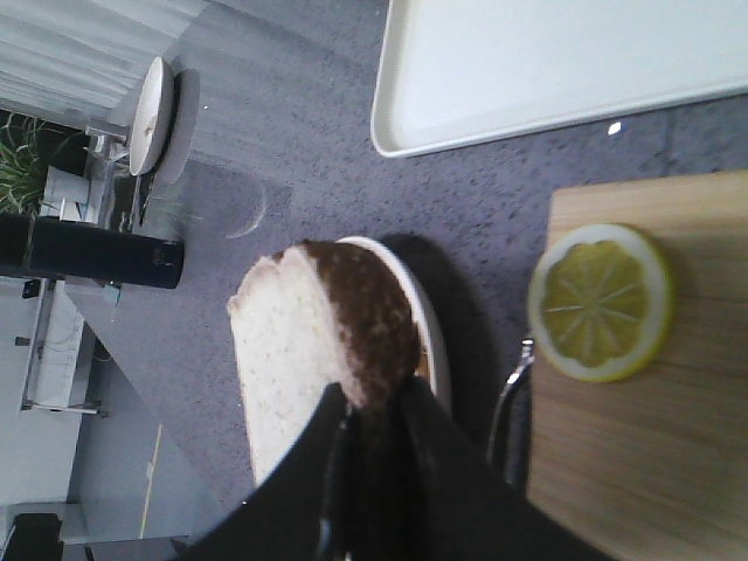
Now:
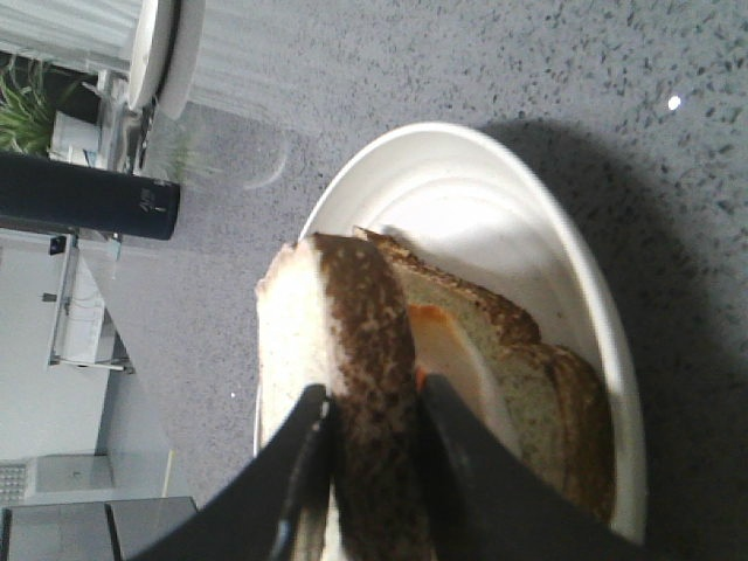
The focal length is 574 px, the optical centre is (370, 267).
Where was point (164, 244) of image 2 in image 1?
[169, 292]
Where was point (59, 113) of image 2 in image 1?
[50, 168]
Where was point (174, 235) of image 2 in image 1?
[180, 285]
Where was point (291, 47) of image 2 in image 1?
[280, 155]
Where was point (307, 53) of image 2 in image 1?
[292, 162]
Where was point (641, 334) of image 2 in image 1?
[458, 343]
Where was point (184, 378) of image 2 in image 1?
[193, 398]
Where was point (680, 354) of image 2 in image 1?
[471, 350]
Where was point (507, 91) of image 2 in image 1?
[407, 215]
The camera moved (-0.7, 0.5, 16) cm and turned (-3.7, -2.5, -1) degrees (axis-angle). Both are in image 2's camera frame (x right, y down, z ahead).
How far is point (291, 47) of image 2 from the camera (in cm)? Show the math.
In image 1: (280, 155)
Lens distortion: small
With the camera's turn undone = (280, 155) rotated by (3.7, 2.5, 1) degrees = (307, 115)
Shift in y = 115 − 47 = 68 px
Pixels from centre = 115 − 267 = -152 px
Depth = (focal length × move down − pixels from centre × move ahead) / shift = (574 × 0.5 − (-152) × 16) / 68 = (287 − (-2432)) / 68 = 2719 / 68 = 40.0 cm
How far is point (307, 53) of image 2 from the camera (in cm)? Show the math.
In image 1: (292, 162)
Lens distortion: small
With the camera's turn undone = (292, 162) rotated by (3.7, 2.5, 1) degrees = (319, 123)
Shift in y = 123 − 53 = 70 px
Pixels from centre = 123 − 267 = -144 px
Depth = (focal length × move down − pixels from centre × move ahead) / shift = (574 × 0.5 − (-144) × 16) / 70 = (287 − (-2304)) / 70 = 2591 / 70 = 37.0 cm
